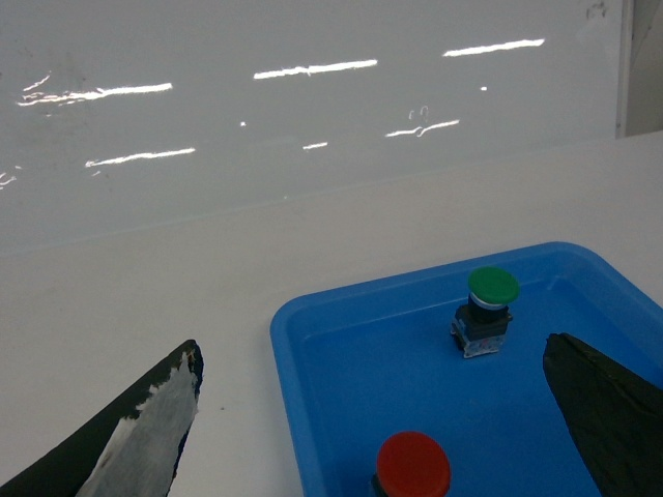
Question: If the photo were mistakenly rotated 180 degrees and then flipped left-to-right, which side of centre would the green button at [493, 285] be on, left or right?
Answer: right

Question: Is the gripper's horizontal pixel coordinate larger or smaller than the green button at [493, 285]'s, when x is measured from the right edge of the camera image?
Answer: larger

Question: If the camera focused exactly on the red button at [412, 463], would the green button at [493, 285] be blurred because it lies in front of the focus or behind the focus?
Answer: behind the focus

